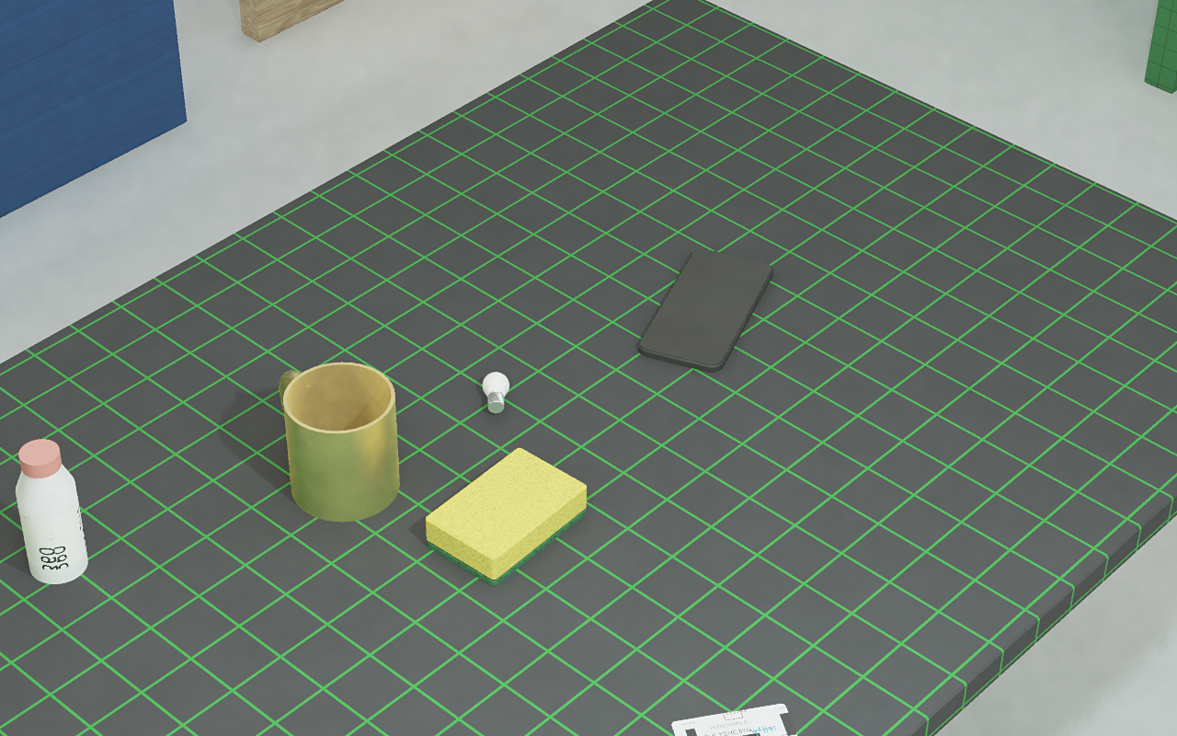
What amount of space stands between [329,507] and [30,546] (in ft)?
0.762

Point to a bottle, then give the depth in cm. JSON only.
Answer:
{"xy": [50, 514], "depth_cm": 182.6}

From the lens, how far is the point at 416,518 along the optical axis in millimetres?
1932

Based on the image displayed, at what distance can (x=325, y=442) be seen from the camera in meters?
1.876

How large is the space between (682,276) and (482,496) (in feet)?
1.187

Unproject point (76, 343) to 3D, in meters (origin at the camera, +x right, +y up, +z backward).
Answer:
(-0.443, 0.021, -2.101)

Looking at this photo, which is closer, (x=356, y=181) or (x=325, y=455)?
(x=325, y=455)

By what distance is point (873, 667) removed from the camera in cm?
180.9

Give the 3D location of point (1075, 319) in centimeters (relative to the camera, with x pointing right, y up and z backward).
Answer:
(42.9, 4.3, -213.9)

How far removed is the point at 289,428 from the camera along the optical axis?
1895mm

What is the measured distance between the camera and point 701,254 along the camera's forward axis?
7.205 feet

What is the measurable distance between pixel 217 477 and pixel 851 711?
1.819 ft

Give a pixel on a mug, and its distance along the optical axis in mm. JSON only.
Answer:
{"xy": [341, 459], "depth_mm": 1886}

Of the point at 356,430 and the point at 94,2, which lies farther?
the point at 94,2

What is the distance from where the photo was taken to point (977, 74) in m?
3.738

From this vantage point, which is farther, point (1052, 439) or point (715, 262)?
point (715, 262)

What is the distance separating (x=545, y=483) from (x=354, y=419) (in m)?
0.172

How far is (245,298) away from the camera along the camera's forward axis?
2.153 m

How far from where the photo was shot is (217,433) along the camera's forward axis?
2.010m
